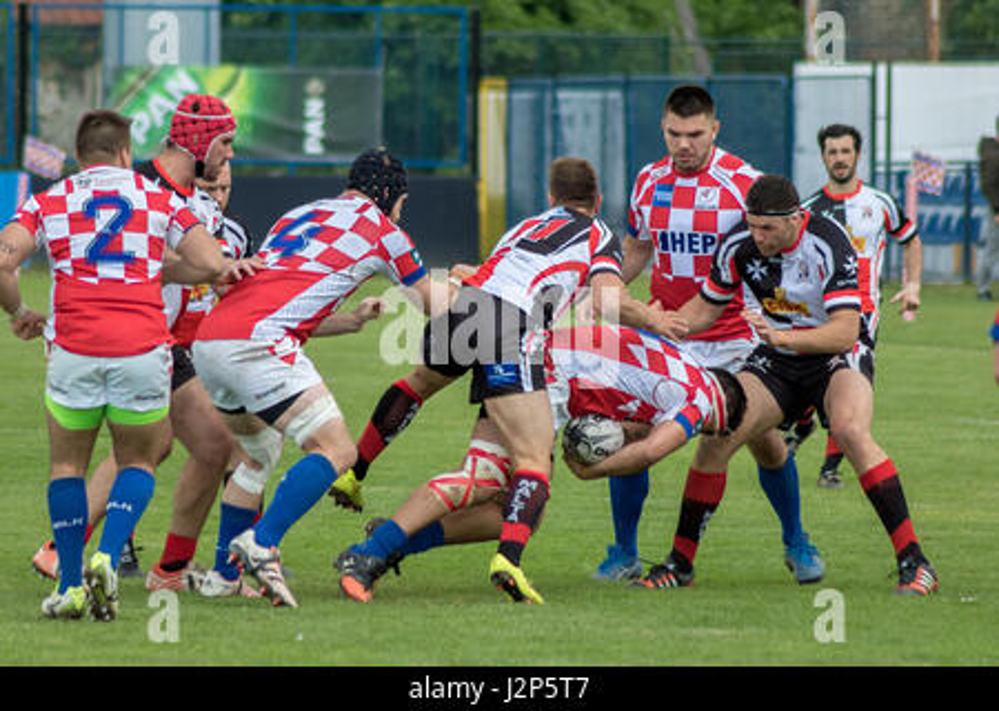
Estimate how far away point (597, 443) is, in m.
16.156
